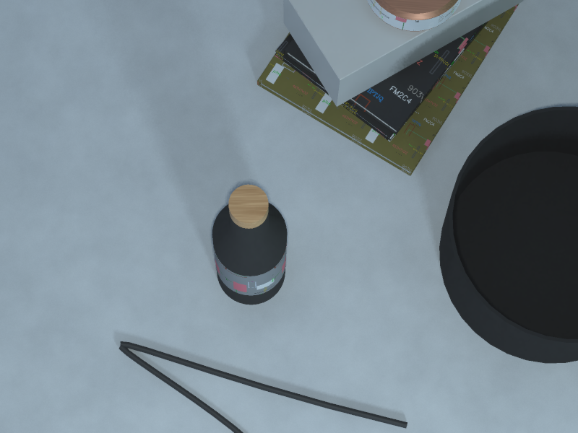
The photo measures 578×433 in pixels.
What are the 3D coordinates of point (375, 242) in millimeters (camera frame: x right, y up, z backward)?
(76, -23, -1557)

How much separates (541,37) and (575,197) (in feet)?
0.503

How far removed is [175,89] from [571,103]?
357mm

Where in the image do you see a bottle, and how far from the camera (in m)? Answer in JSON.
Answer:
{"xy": [250, 247], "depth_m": 1.380}

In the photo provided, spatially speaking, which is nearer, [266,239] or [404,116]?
[266,239]

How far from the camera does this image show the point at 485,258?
155.0 cm

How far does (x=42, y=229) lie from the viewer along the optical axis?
1.556 meters

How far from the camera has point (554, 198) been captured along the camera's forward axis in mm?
1565

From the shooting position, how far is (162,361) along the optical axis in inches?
60.15

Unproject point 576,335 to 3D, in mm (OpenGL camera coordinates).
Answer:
(250, -104, -1534)

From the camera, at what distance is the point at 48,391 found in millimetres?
1520

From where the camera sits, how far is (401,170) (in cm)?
157.3

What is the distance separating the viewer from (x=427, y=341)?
153.5cm

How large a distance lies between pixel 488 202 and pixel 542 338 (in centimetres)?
18.3

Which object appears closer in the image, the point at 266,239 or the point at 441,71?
the point at 266,239

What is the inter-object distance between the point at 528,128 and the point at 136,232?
1.159 ft

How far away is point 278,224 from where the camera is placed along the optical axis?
4.586 feet

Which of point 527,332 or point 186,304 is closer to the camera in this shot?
point 527,332
